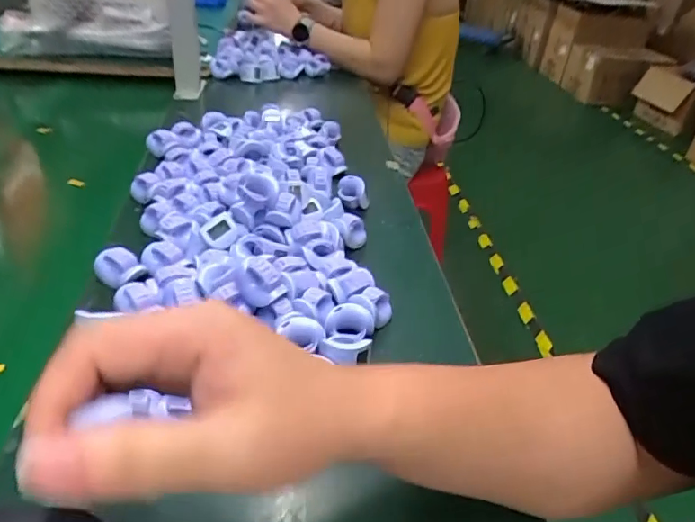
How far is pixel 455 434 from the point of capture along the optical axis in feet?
0.867

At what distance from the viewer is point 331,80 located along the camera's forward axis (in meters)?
1.055

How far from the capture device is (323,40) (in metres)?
1.070

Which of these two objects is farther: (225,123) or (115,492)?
(225,123)

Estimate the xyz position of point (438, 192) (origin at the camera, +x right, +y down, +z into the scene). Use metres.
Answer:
(0.241, -0.182, 1.349)

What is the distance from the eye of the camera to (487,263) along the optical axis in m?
1.954

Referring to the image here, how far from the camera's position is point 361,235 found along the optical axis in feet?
1.749

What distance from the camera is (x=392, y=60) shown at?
3.317ft

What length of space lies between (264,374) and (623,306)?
6.639ft

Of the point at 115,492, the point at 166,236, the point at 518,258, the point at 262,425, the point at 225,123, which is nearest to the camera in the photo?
the point at 115,492

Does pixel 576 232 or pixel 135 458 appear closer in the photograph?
pixel 135 458

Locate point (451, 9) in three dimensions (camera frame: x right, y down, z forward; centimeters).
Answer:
(22.2, -53.6, 108.5)

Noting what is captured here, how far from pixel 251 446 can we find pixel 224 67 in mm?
863

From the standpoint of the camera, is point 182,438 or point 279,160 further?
point 279,160

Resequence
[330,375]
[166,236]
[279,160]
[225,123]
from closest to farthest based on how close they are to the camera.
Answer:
[330,375]
[166,236]
[279,160]
[225,123]

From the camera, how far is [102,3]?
3.042 feet

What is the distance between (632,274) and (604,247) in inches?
6.53

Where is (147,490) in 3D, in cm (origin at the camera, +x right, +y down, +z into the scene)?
(-6.7, 7.7, 17.2)

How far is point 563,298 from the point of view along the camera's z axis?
185.1 centimetres

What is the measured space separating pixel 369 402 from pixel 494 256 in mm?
1783

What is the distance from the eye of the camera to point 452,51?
3.787 ft

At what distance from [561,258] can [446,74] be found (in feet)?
3.314

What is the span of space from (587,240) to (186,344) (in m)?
1.939
